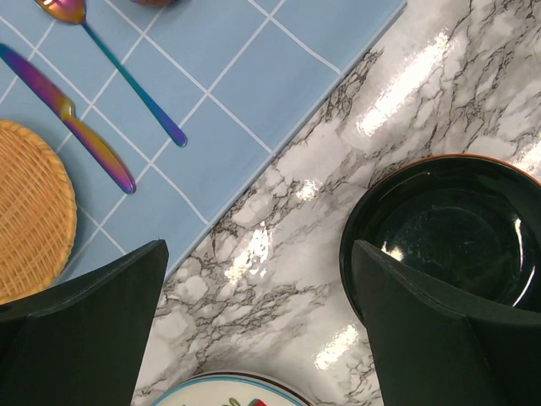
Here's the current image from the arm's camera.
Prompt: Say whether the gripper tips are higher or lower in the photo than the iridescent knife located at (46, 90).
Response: lower

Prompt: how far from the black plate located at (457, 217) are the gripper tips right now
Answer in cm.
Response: 16.8

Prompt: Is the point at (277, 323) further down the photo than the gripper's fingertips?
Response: yes

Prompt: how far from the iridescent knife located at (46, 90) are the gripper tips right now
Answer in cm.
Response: 30.0

